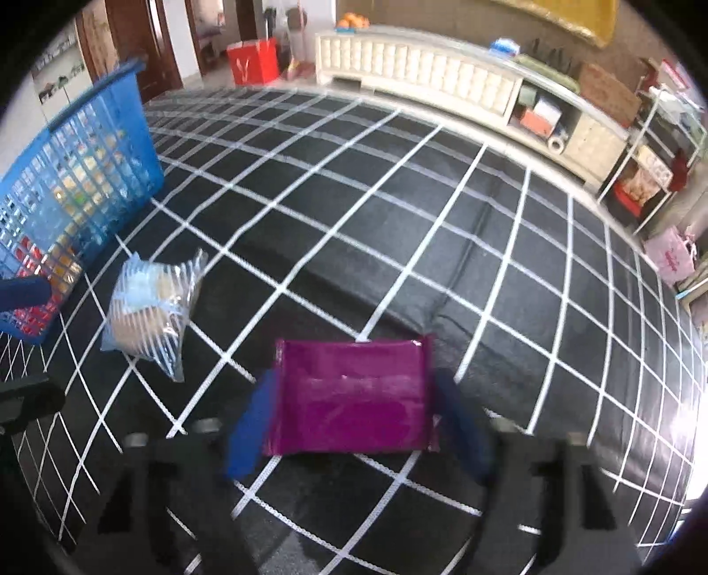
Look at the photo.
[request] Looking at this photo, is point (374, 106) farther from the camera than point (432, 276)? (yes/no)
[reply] Yes.
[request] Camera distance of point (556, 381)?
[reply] 5.0 inches.
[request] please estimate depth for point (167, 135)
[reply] 10.6 inches.
